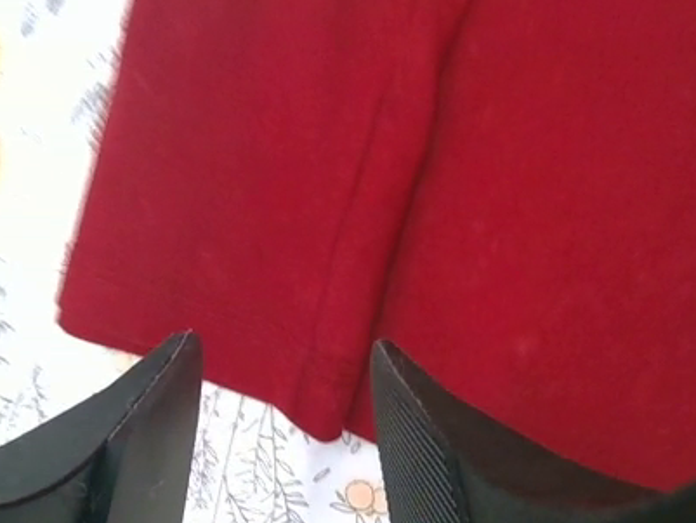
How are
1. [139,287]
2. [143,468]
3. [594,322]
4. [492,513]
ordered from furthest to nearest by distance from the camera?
[139,287] > [594,322] > [143,468] > [492,513]

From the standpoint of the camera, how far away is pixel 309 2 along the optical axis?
0.692 ft

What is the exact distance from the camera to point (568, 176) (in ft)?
0.64

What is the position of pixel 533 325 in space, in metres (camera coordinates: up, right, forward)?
(-0.019, 0.053, 0.200)

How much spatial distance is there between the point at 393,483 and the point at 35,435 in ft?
0.19

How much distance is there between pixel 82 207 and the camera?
24.2 centimetres

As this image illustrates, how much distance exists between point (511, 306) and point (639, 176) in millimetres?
49

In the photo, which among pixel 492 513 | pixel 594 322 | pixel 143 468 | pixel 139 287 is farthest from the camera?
pixel 139 287

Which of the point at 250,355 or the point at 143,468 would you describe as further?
the point at 250,355

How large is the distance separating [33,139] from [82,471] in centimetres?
20.6

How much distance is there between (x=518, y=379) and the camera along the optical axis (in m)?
0.20

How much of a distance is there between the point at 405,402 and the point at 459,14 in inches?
5.23

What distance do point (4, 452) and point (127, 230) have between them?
0.539 feet

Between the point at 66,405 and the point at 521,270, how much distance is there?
0.17 m

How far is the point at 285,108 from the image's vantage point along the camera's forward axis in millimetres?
217

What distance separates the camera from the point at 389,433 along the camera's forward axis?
0.12 metres

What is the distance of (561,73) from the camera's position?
0.19 m

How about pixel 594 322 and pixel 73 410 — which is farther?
pixel 594 322

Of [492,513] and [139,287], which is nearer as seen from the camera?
[492,513]

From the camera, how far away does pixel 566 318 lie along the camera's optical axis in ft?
0.65

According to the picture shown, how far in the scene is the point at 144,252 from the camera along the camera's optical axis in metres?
0.24

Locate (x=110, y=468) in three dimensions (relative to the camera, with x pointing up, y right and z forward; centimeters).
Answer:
(-2.4, -2.8, 7.8)

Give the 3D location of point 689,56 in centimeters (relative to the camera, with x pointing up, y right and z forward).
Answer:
(5.3, 8.8, 18.4)
